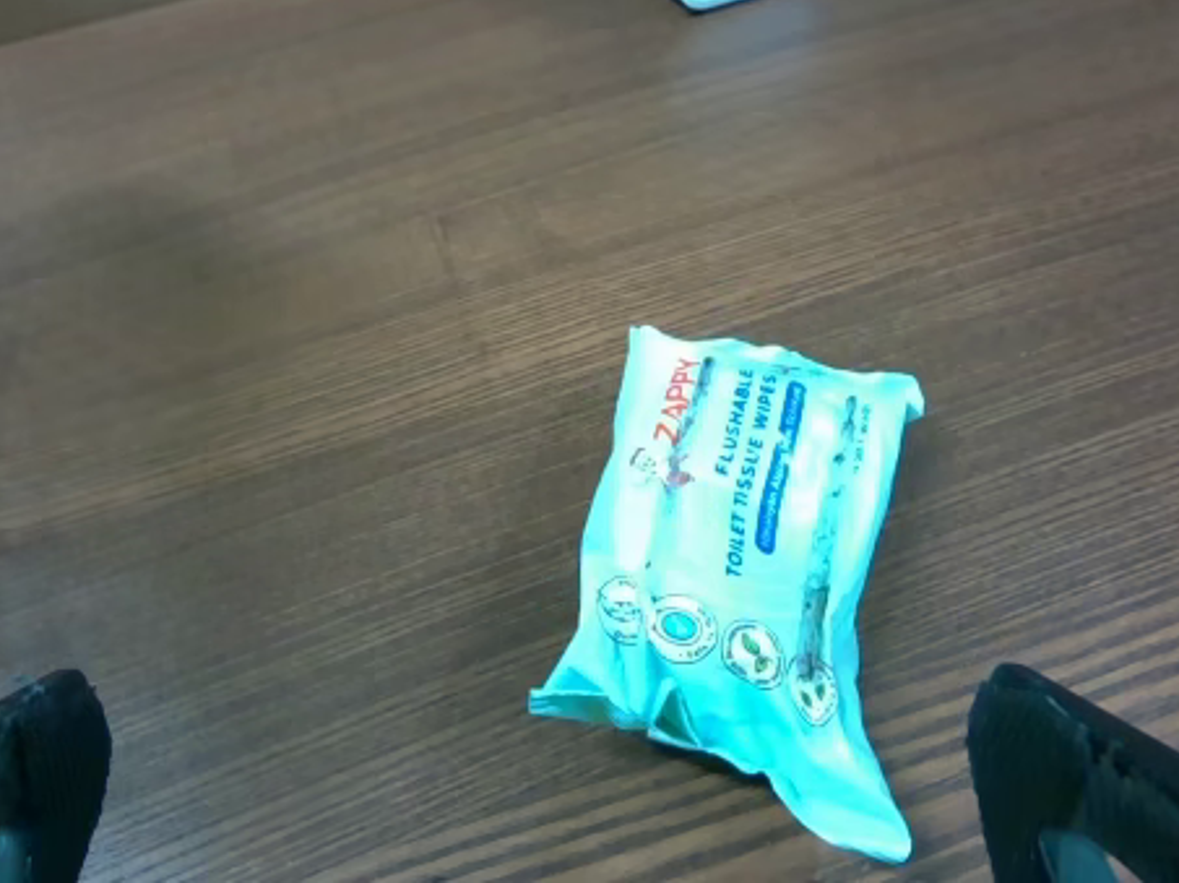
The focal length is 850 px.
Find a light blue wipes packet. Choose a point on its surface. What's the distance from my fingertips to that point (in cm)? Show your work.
Where the fingertips would meet: pixel (536, 715), depth: about 9.5 cm
Light blue wipes packet: pixel (740, 501), depth: about 19.1 cm
Ahead = object depth - fingertip depth = 19.1 - 9.5 = 9.6 cm
Right of the fingertips: about 4.5 cm
Down from the fingertips: about -1.5 cm
Straight-line distance = sqrt(ahead^2 + right^2 + down^2) = sqrt(9.6^2 + 4.5^2 + (-1.5)^2) = 10.7 cm
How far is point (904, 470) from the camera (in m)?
0.233
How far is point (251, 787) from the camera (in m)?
0.196
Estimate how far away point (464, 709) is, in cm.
20.3
